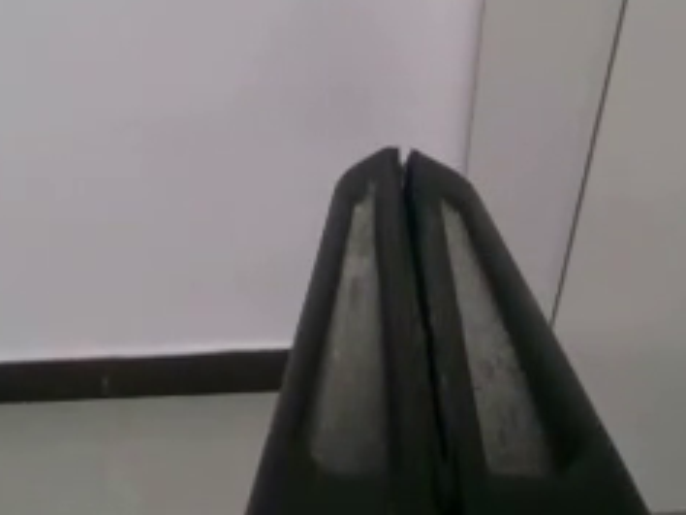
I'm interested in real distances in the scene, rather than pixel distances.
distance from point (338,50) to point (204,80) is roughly 117 mm
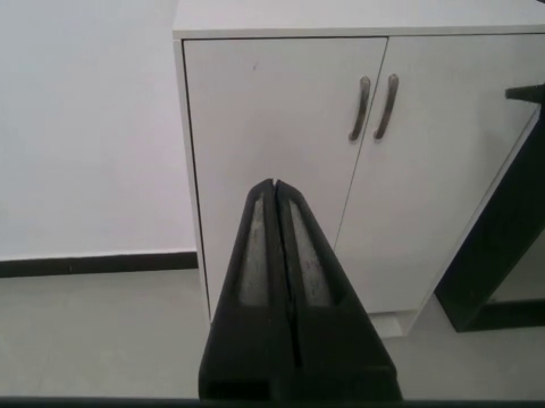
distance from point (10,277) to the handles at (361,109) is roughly 1031 mm
